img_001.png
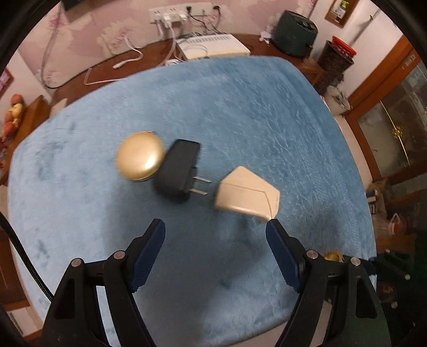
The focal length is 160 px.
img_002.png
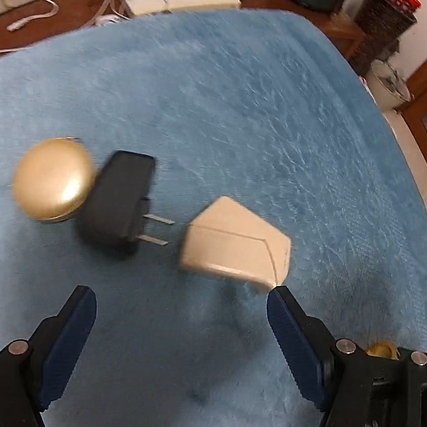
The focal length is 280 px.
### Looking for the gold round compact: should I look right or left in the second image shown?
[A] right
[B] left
B

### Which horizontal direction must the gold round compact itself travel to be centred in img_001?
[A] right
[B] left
A

